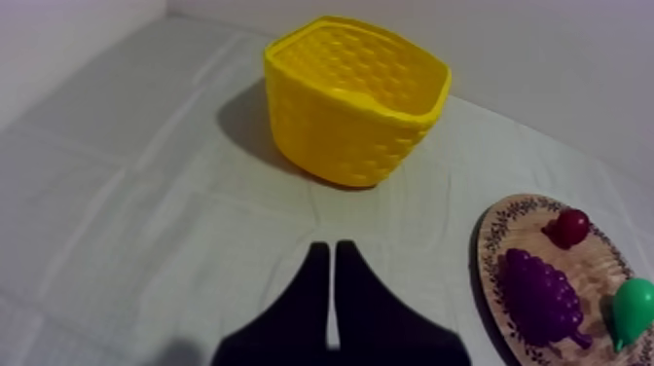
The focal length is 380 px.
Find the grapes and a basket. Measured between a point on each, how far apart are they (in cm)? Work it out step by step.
Grapes: pixel (540, 298), depth ~ 30.9 cm
Basket: pixel (341, 141), depth ~ 36.1 cm
Offset across the image ~ 24.5 cm
Depth offset = 36.1 - 30.9 = 5.2 cm
Total distance = sqrt(offset across the image**2 + depth offset**2) = sqrt(24.5**2 + 5.2**2) = 25.0 cm
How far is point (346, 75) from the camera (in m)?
0.54
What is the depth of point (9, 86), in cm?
34.4
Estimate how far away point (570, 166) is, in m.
0.63
